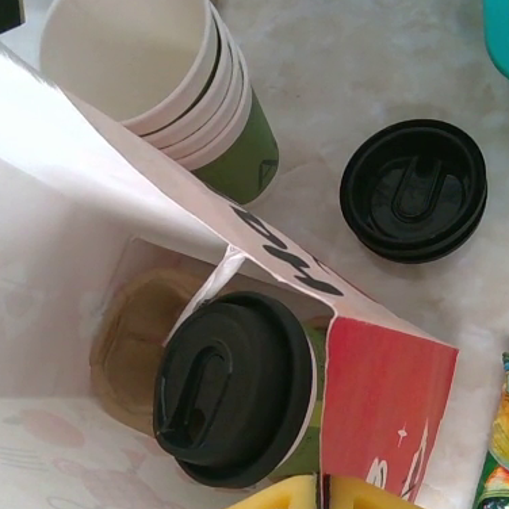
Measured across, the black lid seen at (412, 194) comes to 8.9 centimetres.
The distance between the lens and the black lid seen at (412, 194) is 34.2 centimetres.
